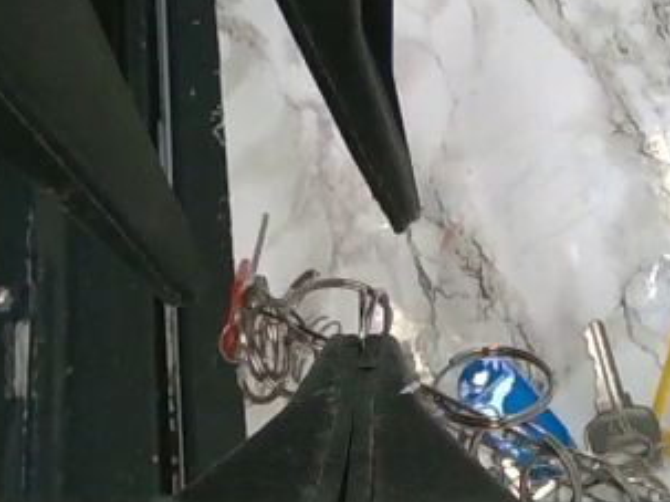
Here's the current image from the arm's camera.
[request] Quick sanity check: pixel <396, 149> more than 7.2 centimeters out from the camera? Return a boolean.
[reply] true
